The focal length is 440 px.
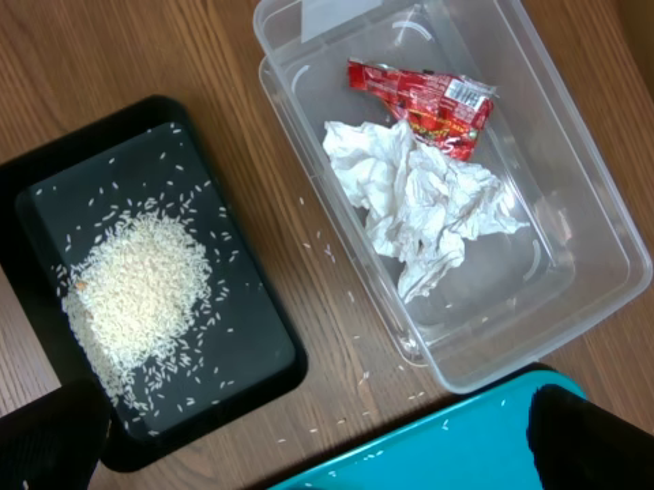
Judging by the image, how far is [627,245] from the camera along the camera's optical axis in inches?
13.00

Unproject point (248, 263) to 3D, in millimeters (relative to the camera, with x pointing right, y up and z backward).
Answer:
(-71, -17, -402)

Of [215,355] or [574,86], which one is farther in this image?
[574,86]

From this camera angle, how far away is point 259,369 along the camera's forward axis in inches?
15.83

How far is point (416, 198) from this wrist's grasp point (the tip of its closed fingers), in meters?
0.299

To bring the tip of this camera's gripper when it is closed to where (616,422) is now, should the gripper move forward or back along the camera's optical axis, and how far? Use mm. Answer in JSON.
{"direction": "back", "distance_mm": 20}

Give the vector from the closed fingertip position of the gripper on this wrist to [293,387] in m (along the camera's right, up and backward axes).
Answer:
(-0.028, -0.093, -0.300)

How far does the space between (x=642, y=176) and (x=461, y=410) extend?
0.299 metres

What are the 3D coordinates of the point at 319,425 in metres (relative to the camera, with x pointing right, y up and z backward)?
(-0.007, -0.166, -0.406)

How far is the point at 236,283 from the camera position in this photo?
0.400m

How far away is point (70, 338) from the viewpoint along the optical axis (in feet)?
1.248

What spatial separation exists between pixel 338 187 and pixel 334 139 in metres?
0.060

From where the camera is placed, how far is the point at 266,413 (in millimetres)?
402

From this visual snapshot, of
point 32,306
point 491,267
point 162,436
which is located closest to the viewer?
point 32,306

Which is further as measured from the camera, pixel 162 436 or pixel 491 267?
pixel 491 267

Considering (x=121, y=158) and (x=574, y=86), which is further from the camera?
(x=574, y=86)

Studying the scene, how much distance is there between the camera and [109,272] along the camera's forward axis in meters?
0.388

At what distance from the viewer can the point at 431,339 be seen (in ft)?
1.355

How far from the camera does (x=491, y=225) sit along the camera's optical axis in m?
0.399

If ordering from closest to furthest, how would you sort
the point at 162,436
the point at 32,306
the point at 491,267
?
the point at 32,306 < the point at 162,436 < the point at 491,267

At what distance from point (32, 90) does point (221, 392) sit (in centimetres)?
31.9

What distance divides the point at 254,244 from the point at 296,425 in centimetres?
17.1

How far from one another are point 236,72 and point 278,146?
0.257 ft

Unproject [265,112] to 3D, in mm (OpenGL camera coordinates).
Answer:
(-57, 123, -409)

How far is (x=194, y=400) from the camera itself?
39.4 cm

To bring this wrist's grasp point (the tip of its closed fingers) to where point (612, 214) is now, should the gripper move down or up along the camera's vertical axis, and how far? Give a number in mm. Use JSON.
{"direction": "up", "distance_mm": 57}

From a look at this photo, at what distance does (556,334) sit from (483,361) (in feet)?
0.256
